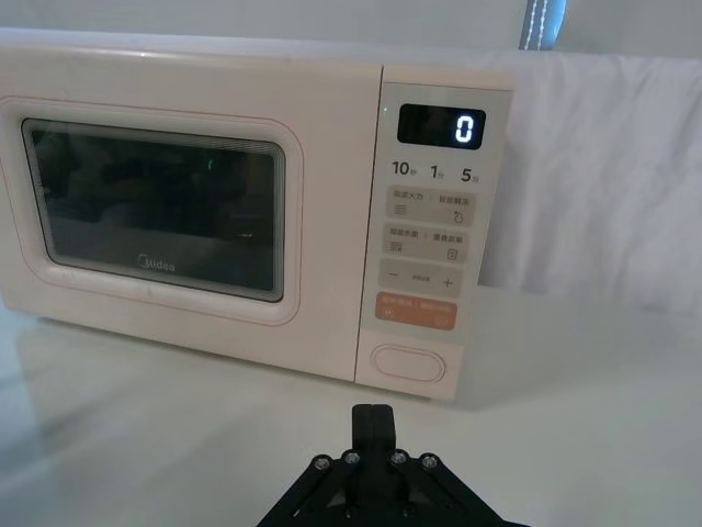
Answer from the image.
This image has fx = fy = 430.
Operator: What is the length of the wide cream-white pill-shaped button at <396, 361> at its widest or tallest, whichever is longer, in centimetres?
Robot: It's 5.7 centimetres long.
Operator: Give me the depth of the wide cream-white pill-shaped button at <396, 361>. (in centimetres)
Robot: Depth: 33.6 centimetres.
